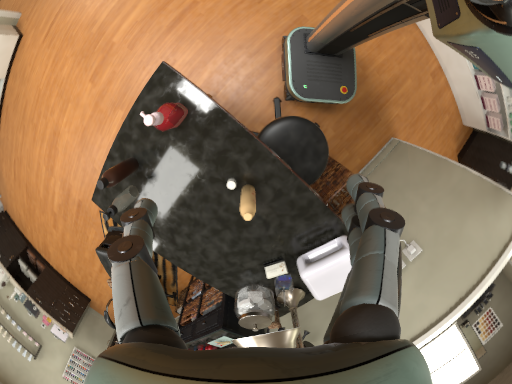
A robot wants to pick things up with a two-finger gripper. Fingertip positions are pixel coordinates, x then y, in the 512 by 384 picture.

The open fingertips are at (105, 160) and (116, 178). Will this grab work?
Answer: No

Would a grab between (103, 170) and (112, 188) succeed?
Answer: Yes

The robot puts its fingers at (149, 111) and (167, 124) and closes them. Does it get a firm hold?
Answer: No

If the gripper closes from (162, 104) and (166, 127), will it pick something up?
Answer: No

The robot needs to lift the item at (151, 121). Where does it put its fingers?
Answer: [[150, 127], [154, 108]]

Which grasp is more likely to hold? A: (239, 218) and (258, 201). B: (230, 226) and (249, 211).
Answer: A

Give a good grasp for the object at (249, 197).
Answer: [[232, 209], [263, 207]]

